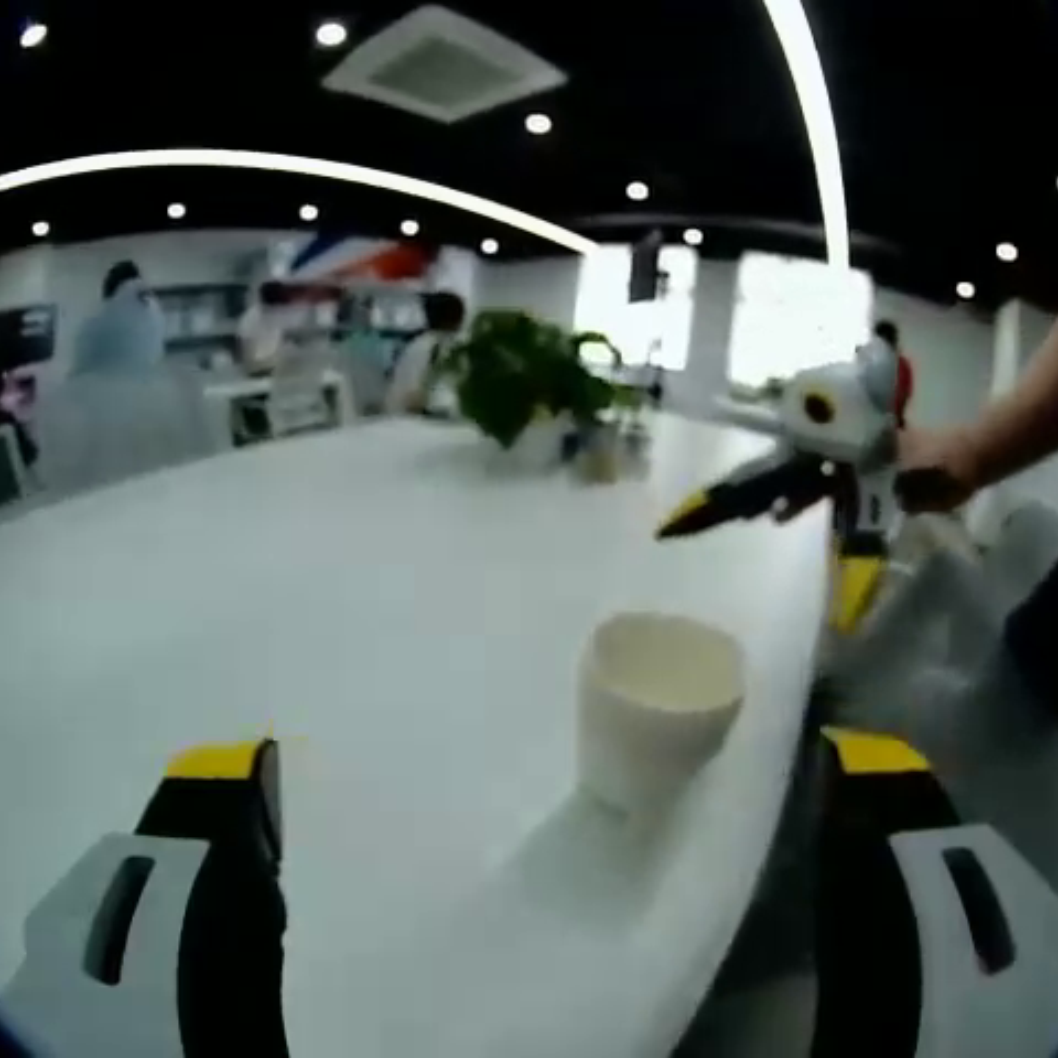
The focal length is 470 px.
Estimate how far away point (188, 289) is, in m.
3.218
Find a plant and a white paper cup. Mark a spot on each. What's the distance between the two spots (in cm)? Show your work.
Plant: pixel (516, 369), depth ≈ 72.8 cm
White paper cup: pixel (664, 677), depth ≈ 21.4 cm
Gap across the image ≈ 35.9 cm
Depth gap = 72.8 − 21.4 = 51.4 cm
Distance = √(gap across the image² + depth gap²) = √(35.9² + 51.4²) = 62.7 cm
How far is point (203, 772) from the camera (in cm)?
7.2
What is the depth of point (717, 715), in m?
0.167
